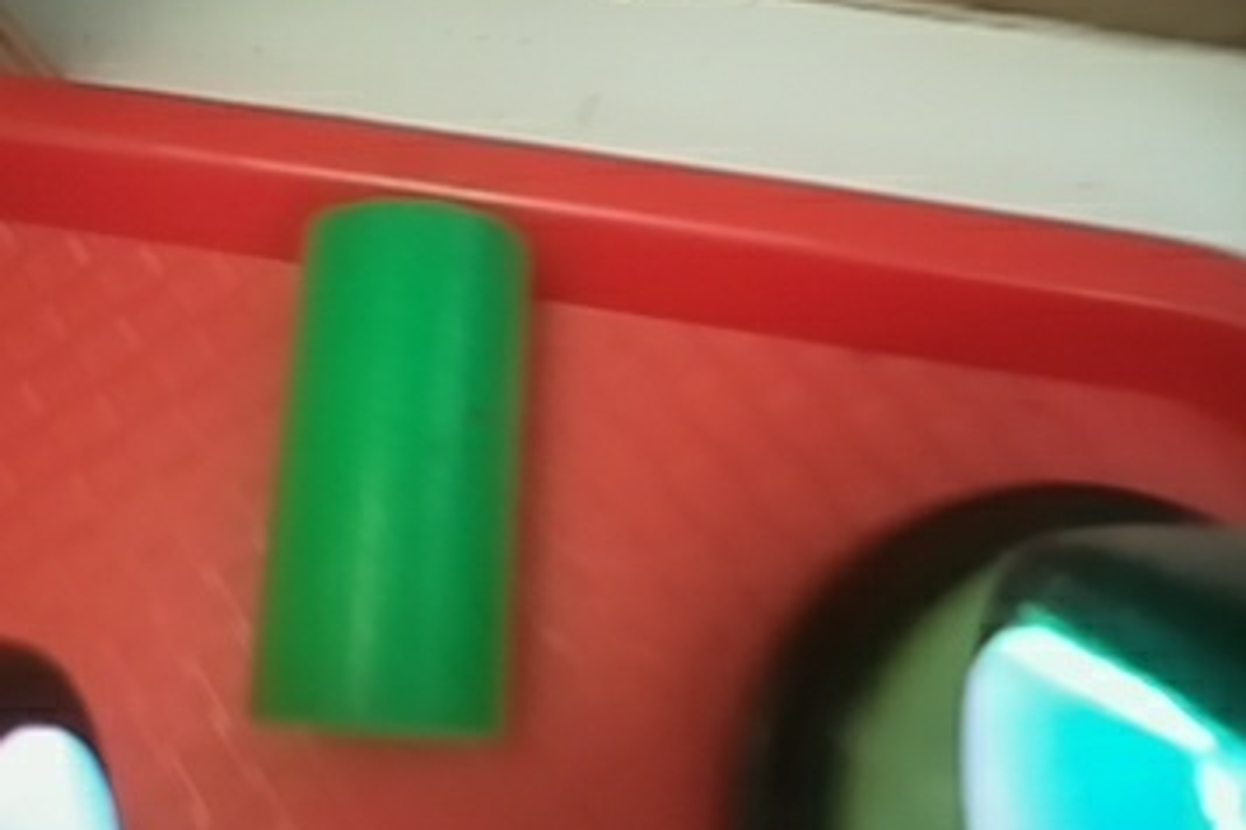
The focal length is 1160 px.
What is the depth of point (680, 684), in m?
0.152
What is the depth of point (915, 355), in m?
0.165
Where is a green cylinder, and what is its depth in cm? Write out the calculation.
Pixel: (393, 495)
Endpoints: (377, 735), (414, 204)
Size in pixels = sqrt((414 - 377)^2 + (735 - 204)^2) = 532 px
Actual size: about 6.2 cm
Distance from the camera = focal length * actual size / size in pixels = 1160 * 6.2 / 532 = 13.5 cm
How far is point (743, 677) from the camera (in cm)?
15.2
